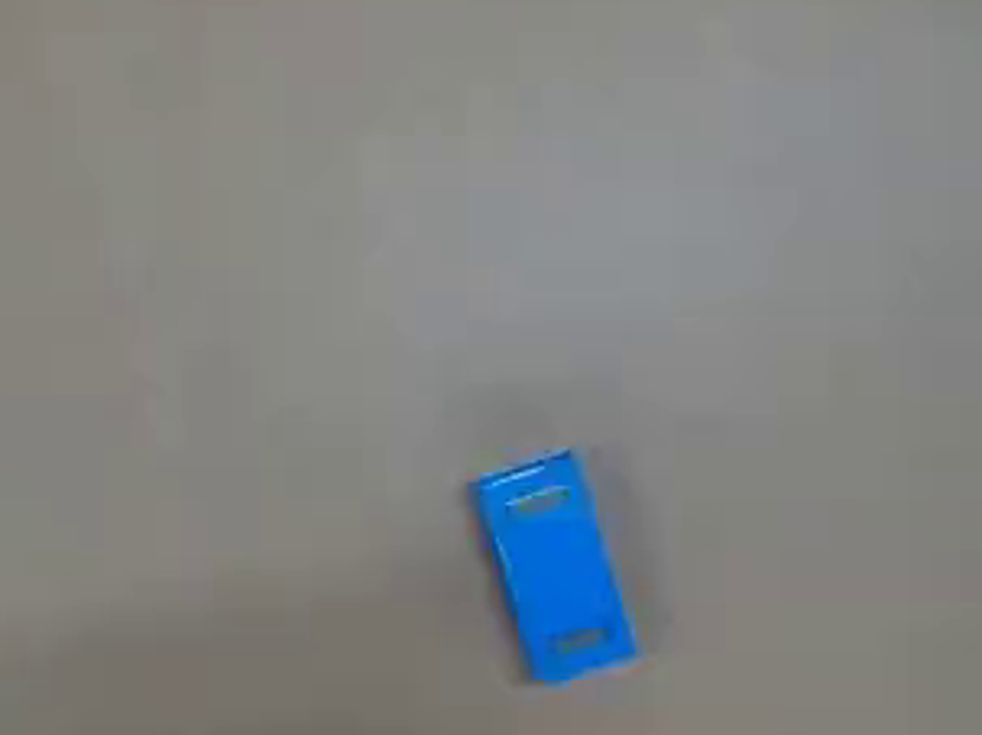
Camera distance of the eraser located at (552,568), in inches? 24.5
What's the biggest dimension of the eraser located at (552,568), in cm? 11.0
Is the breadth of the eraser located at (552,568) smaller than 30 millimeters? no
